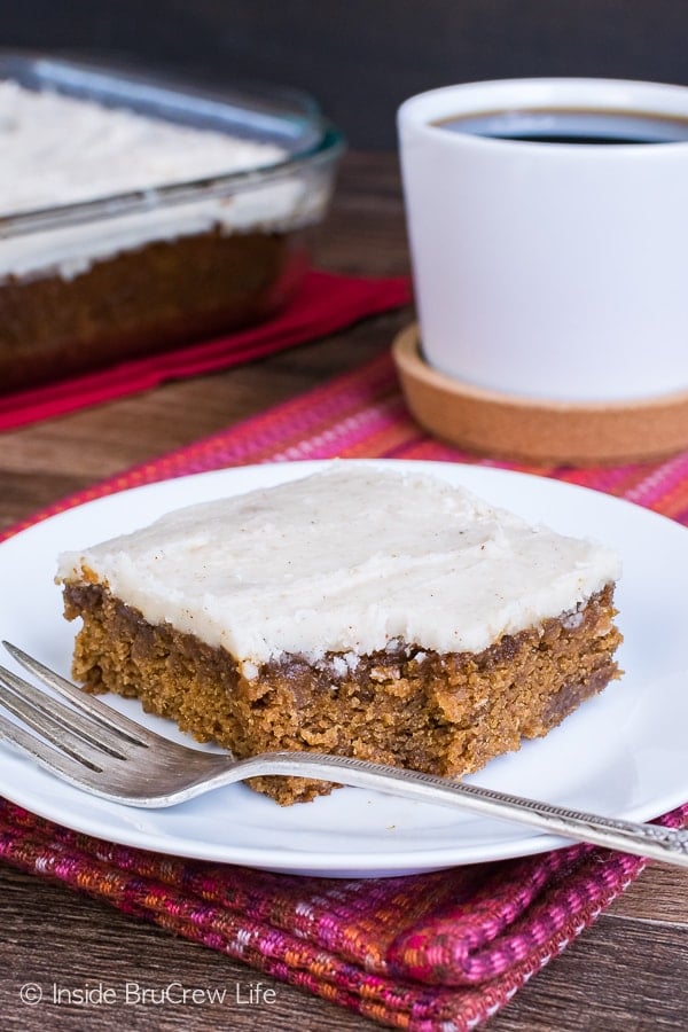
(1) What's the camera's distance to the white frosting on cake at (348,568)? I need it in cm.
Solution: It's 40.0cm away.
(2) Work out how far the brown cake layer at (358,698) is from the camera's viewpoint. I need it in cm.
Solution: 39.2cm, roughly.
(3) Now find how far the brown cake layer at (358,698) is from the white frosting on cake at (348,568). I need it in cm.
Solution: It comes to 2.6cm.
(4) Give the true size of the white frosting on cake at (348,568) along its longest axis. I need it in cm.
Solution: close to 10.7cm
